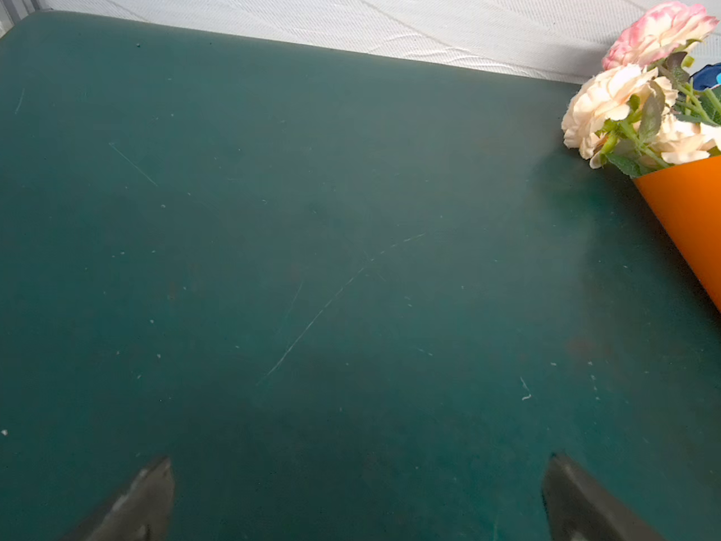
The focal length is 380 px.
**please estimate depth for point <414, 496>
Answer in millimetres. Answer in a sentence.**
It's 153 mm away.

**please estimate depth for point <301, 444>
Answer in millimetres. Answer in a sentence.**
It's 157 mm away.

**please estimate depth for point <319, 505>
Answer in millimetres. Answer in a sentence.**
It's 146 mm away.

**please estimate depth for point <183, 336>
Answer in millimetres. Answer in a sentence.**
It's 176 mm away.

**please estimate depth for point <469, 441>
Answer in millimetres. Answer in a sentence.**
It's 169 mm away.

